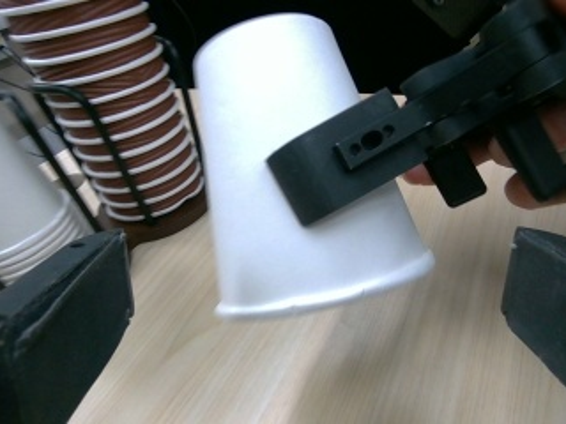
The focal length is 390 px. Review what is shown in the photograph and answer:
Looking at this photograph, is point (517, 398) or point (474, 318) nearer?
point (517, 398)

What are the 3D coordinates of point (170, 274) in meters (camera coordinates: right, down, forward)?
(-0.080, 0.045, 0.275)

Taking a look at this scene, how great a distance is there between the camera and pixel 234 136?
12.0 centimetres

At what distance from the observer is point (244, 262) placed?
0.118 meters

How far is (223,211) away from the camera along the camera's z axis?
12.3 cm

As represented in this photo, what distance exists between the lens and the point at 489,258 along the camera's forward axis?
0.769 ft

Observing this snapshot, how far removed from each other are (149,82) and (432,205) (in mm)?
217

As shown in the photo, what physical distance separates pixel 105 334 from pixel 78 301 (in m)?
0.012

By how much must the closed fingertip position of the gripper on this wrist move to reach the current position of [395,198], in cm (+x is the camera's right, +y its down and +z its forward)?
(2.4, -1.2, 0.5)

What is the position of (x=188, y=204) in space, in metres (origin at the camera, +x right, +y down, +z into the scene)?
(-0.078, -0.007, 0.318)

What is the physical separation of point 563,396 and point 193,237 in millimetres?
245

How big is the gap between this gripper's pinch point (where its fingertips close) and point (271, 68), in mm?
55

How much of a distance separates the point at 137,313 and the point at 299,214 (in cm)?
18.7

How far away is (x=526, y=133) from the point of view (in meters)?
0.107

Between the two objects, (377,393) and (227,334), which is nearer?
(377,393)

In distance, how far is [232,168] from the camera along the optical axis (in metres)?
0.120

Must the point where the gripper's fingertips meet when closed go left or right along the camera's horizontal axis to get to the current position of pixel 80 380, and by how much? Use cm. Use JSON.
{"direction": "left", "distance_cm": 4.7}

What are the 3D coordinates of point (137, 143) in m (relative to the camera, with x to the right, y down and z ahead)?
(-0.102, -0.048, 0.271)

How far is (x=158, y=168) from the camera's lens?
11.32 inches

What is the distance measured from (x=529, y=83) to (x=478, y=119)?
1.4 centimetres

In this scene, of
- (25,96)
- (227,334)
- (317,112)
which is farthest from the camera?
(25,96)

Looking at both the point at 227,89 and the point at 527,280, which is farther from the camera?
the point at 227,89

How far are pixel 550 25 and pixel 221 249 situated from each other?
11.2cm

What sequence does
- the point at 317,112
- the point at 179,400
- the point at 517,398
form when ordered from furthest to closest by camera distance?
the point at 179,400 > the point at 517,398 > the point at 317,112

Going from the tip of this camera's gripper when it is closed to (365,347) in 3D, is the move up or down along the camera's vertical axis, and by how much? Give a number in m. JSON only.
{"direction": "down", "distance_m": 0.065}

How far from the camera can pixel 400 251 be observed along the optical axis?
114 millimetres

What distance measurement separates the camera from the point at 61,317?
64mm
